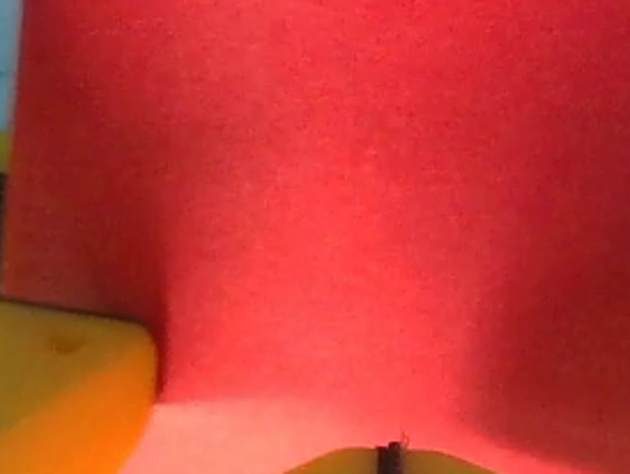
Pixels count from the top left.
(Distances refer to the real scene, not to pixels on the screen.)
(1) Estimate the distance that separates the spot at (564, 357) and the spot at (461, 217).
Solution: Roughly 1.8 centimeters
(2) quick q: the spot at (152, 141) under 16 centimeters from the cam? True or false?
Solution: True
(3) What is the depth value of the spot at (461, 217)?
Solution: Roughly 9.3 centimeters
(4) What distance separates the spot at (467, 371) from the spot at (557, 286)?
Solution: Roughly 1.4 centimeters
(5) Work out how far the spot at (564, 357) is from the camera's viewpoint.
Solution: Roughly 9.4 centimeters
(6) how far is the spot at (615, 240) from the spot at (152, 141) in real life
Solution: Roughly 5.4 centimeters
